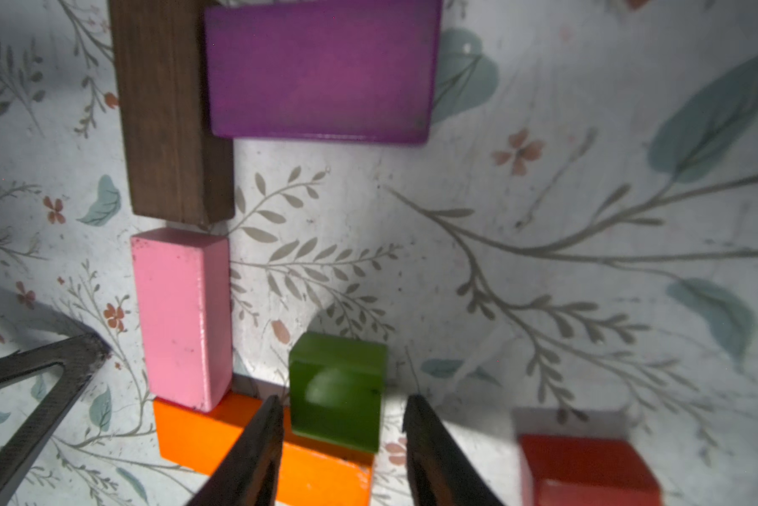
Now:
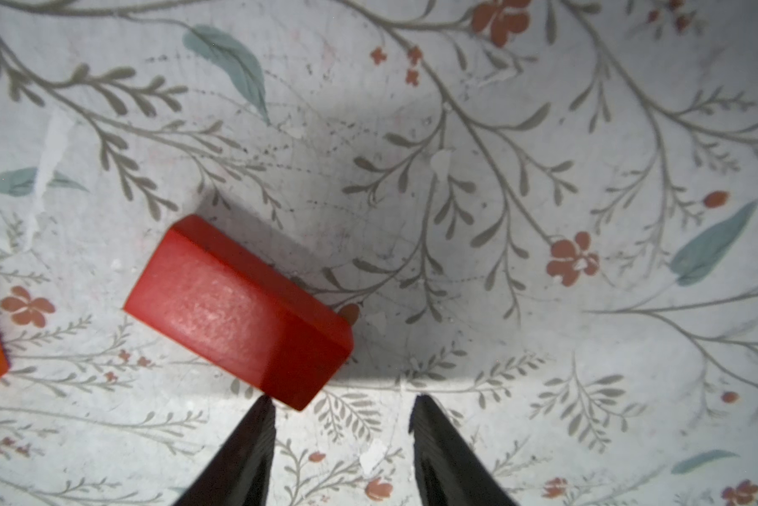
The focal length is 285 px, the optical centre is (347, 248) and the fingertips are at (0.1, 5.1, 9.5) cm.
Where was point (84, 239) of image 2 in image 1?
[480, 420]
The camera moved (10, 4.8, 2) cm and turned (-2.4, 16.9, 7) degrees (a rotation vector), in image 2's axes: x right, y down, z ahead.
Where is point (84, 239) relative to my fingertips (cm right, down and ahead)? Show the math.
Same point in image 1: (480, 420)
Lens distortion: small
With the camera's turn undone = (480, 420) rotated by (2.4, -16.9, -7) degrees = (403, 379)
Disparity in x = 403 - 84 = 319 px
Pixels from centre = 403 - 347 = 56 px
Depth = (focal length * move right - pixels from centre * move ahead) / disparity = (285 * 10 - 56 * 2) / 319 = (2850 - 112) / 319 = 2738 / 319 = 8.6 cm
Right of the camera = (x - centre x) * depth / focal length = (84 - 347) * 8.6 / 285 = -7.9 cm
Down from the camera = (y - centre y) * depth / focal length = (239 - 248) * 8.6 / 285 = -0.3 cm
From the fingertips = (right, down, depth) - fingertips = (-7.9, -0.3, 8.6) - (0.1, 5.1, 9.5) = (-8.0, -5.4, -0.9) cm
Between the fingers? no
